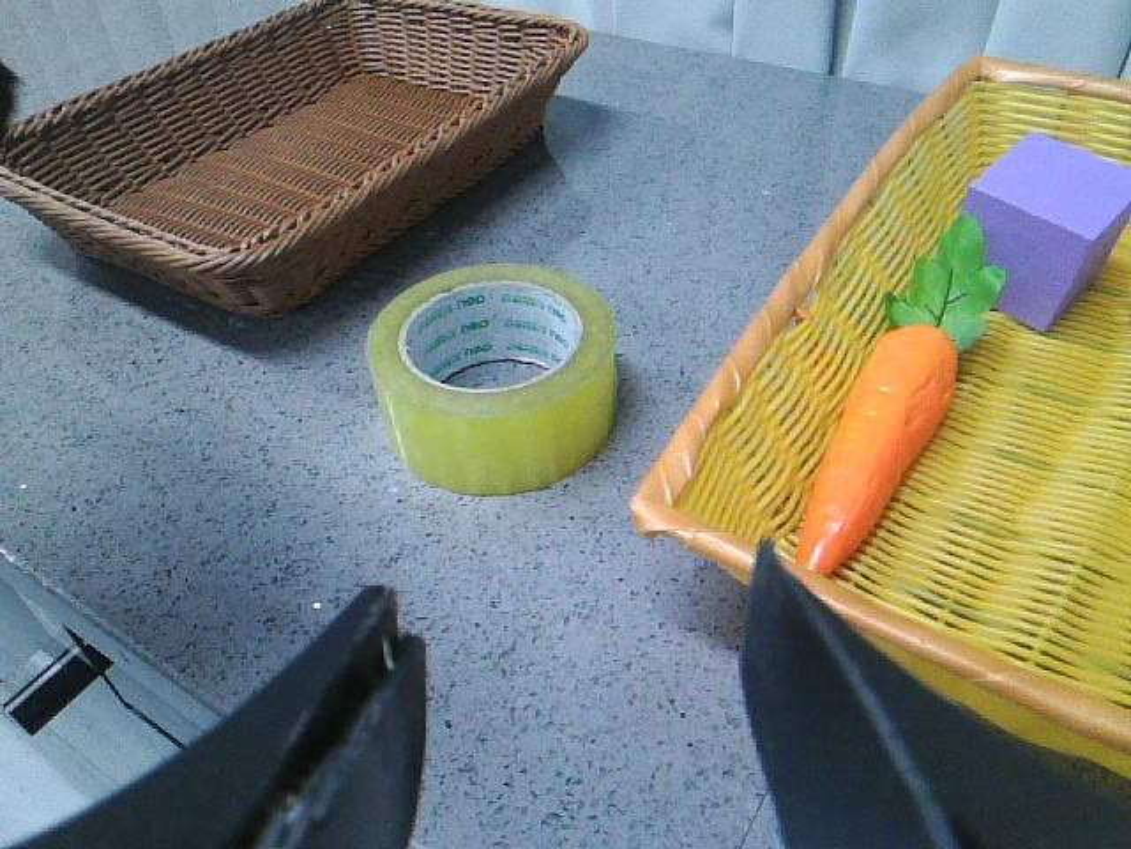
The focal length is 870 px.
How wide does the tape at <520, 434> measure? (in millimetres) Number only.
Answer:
103
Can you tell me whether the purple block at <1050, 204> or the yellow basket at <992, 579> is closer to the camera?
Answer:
yellow basket
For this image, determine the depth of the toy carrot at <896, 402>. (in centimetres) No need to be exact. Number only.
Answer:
35
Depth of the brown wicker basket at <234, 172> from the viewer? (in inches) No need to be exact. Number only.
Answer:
23
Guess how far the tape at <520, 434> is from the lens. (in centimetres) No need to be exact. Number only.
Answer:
36
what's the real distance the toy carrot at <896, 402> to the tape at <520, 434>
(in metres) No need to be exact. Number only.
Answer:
0.15
